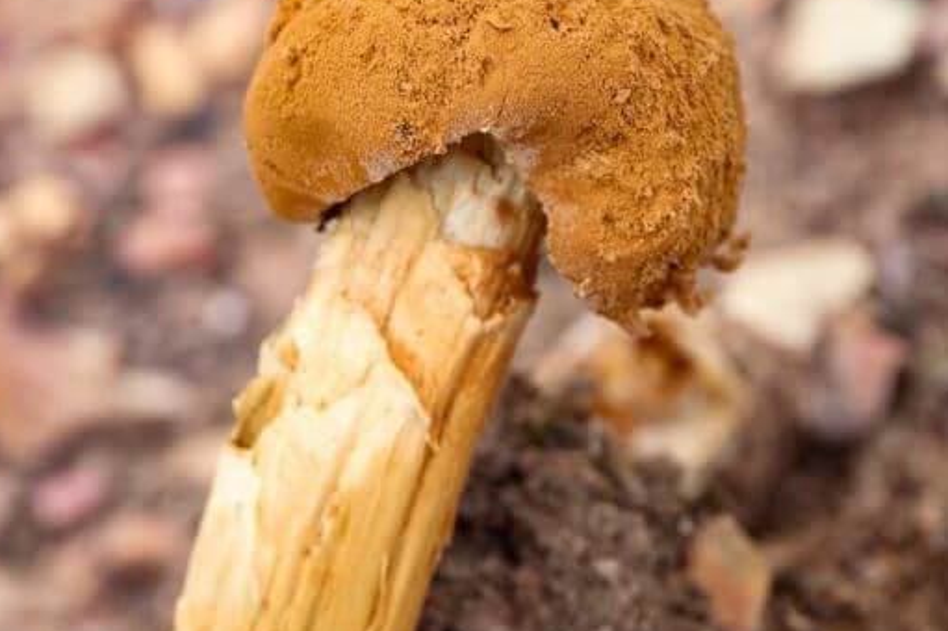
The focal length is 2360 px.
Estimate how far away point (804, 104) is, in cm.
35.9
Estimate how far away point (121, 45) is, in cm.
40.9
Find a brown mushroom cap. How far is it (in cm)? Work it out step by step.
Location: (524, 84)
Edges: (268, 47), (743, 140)
Size in the image = sqrt((743 - 268)^2 + (140 - 47)^2) = 484 px
Physical size ≈ 4.4 cm
Depth = focal length * physical size / size in the image = 2360 * 4.4 / 484 = 21.5 cm
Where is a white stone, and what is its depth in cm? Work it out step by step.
Location: (798, 290)
Edges: (726, 316), (872, 262)
Size in the image = sqrt((872 - 726)^2 + (316 - 262)^2) = 156 px
Physical size ≈ 2.1 cm
Depth = focal length * physical size / size in the image = 2360 * 2.1 / 156 = 31.8 cm
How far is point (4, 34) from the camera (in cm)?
41.4
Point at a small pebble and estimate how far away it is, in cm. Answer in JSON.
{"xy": [848, 30], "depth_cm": 35.7}
